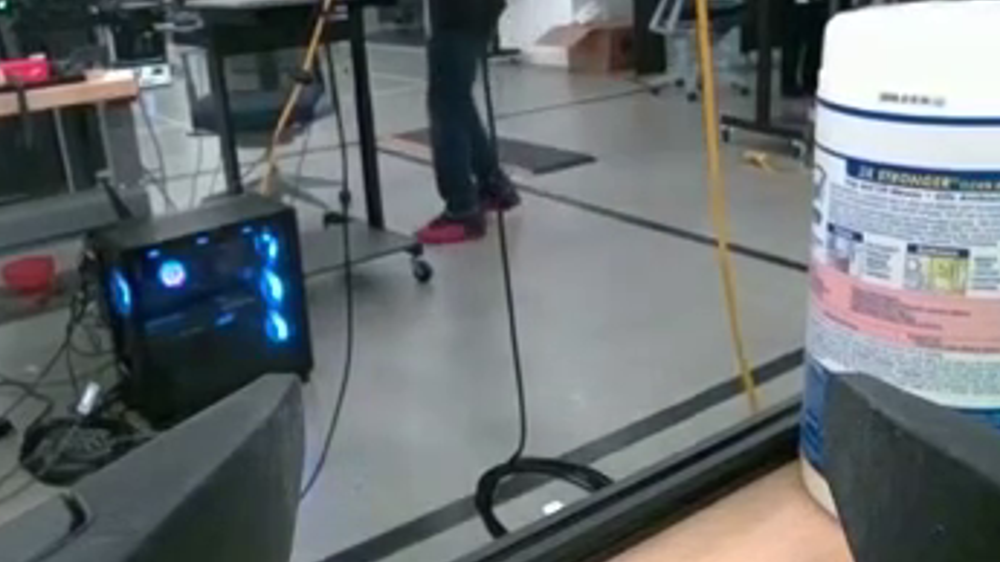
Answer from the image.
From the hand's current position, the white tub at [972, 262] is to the right.
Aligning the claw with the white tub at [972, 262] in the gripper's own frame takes 0.159 meters to the right and 0.060 meters down.
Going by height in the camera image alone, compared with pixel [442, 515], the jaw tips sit higher.
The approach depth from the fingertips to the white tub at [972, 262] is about 0.200 meters.
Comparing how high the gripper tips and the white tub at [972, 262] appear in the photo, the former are lower.
